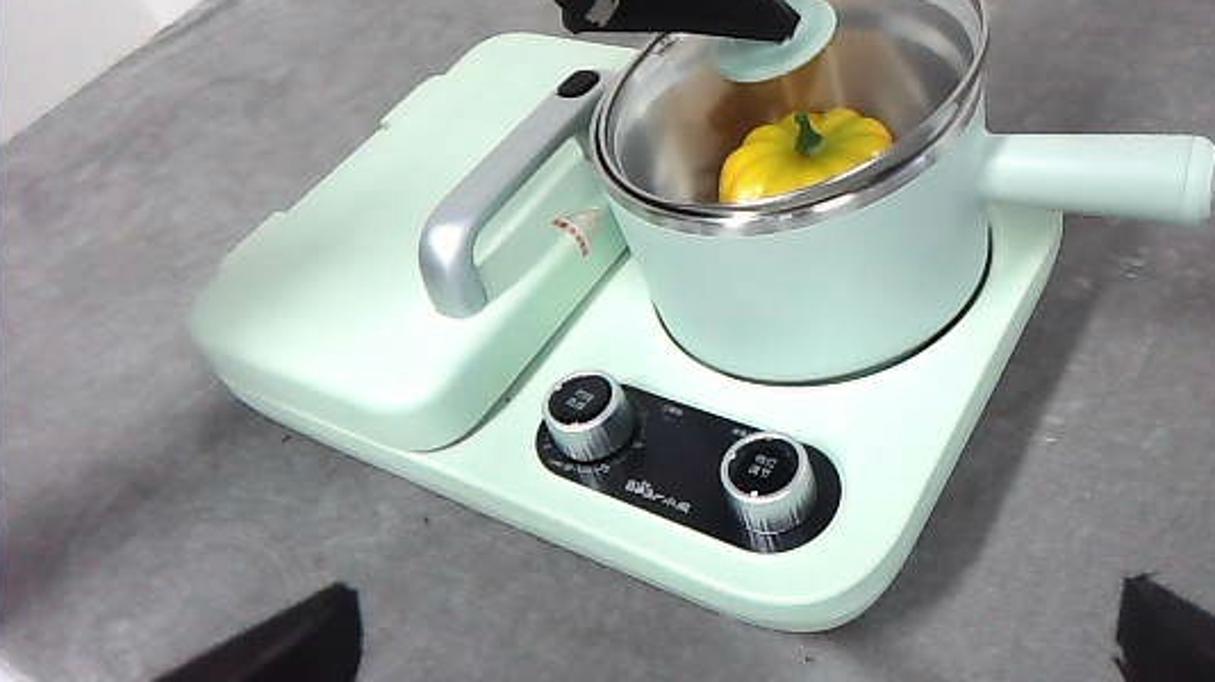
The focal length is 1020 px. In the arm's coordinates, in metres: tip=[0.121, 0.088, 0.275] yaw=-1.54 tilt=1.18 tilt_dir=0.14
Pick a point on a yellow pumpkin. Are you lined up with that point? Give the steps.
Yellow pumpkin: pixel (806, 155)
Going straight down, the gripper lands: below the picture
Error right in the picture: about -0.006 m
Error up in the picture: about 0.306 m
Picture right, in the arm's axes = (cos(yaw), sin(yaw)) = (cos(-1.54), sin(-1.54)) = (0.031, -1.000)
Picture up, in the arm's axes = (-sin(yaw), cos(yaw)) = (1.000, 0.031)
Move = error right * picture right + error up * picture up = -0.006 * (0.031, -1.000) + 0.306 * (1.000, 0.031) = (0.306, 0.015) m
Target = tip + move = (0.121, 0.088) + (0.306, 0.015) = (0.427, 0.103) m
Length of the move = sqrt(0.306^2 + 0.015^2) = 0.306 m
Lined up (within 0.02 m)? 0.306 >= 0.02, so no
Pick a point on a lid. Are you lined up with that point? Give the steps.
Lid: pixel (902, 21)
Going straight down, the gripper lands: below the picture
Error right in the picture: about 0.043 m
Error up in the picture: about 0.337 m
Picture right, in the arm's axes = (cos(yaw), sin(yaw)) = (cos(-1.54), sin(-1.54)) = (0.031, -1.000)
Picture up, in the arm's axes = (-sin(yaw), cos(yaw)) = (1.000, 0.031)
Move = error right * picture right + error up * picture up = 0.043 * (0.031, -1.000) + 0.337 * (1.000, 0.031) = (0.338, -0.033) m
Target = tip + move = (0.121, 0.088) + (0.338, -0.033) = (0.459, 0.055) m
Length of the move = sqrt(0.338^2 + (-0.033)^2) = 0.340 m
Lined up (within 0.02 m)? 0.340 >= 0.02, so no
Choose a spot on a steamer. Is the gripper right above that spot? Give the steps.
Steamer: pixel (811, 294)
Going straight down, the gripper lands: below the picture
Error right in the picture: about -0.009 m
Error up in the picture: about 0.224 m
Picture right, in the arm's axes = (cos(yaw), sin(yaw)) = (cos(-1.54), sin(-1.54)) = (0.031, -1.000)
Picture up, in the arm's axes = (-sin(yaw), cos(yaw)) = (1.000, 0.031)
Move = error right * picture right + error up * picture up = -0.009 * (0.031, -1.000) + 0.224 * (1.000, 0.031) = (0.224, 0.016) m
Target = tip + move = (0.121, 0.088) + (0.224, 0.016) = (0.345, 0.104) m
Length of the move = sqrt(0.224^2 + 0.016^2) = 0.225 m
Lined up (within 0.02 m)? 0.225 >= 0.02, so no
